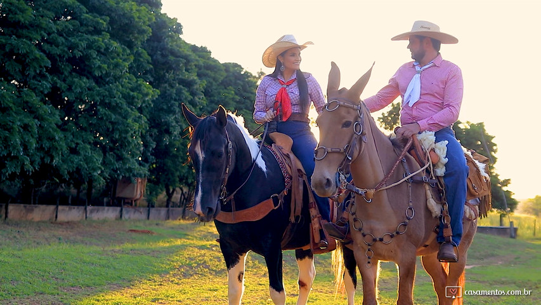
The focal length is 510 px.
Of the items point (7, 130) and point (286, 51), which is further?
point (7, 130)

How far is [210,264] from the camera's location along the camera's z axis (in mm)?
14758

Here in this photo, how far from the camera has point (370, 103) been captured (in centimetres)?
564

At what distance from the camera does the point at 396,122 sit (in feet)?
92.2

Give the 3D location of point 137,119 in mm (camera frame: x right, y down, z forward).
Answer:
(-5671, -1397, 21938)

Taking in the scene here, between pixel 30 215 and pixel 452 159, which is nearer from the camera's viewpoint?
pixel 452 159

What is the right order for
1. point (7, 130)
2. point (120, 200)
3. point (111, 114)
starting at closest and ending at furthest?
point (7, 130)
point (111, 114)
point (120, 200)

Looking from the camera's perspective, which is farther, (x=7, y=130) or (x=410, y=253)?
(x=7, y=130)

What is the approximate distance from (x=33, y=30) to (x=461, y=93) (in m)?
17.3

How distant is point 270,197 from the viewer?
5.27 metres

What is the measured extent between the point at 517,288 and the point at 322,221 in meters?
9.09

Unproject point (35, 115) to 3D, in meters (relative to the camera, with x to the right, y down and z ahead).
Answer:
(-8.27, -1.30, 18.02)

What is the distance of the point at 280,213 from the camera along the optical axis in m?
5.32

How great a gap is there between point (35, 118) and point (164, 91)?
872cm

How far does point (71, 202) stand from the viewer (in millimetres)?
32562

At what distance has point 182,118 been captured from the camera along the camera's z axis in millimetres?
28453

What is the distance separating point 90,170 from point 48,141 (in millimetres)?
2111

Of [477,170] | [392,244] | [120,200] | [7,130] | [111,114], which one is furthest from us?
[120,200]

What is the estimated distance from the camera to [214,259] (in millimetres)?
15578

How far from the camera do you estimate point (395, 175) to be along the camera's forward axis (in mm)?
4566

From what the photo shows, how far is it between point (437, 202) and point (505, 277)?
37.5 feet

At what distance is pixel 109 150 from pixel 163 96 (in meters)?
5.45

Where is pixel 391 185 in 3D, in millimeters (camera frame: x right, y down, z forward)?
(1046, 282, 4426)
